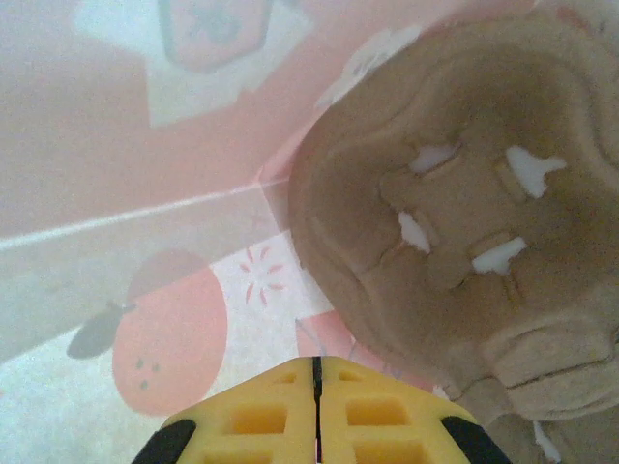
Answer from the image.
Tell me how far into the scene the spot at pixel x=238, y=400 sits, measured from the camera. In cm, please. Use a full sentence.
The range from the camera to the spot at pixel x=238, y=400 is 7.0 cm.
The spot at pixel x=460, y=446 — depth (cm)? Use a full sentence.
From where the picture was taken, the spot at pixel x=460, y=446 is about 5.5 cm away.
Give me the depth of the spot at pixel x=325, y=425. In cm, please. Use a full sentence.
The camera sees the spot at pixel x=325, y=425 at a depth of 6.1 cm.
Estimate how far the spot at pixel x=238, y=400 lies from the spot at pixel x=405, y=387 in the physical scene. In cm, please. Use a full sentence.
The actual distance between the spot at pixel x=405, y=387 and the spot at pixel x=238, y=400 is close to 3.2 cm.
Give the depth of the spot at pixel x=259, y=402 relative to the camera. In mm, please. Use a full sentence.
The spot at pixel x=259, y=402 appears at a camera distance of 70 mm.
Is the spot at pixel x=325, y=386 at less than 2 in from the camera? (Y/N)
N
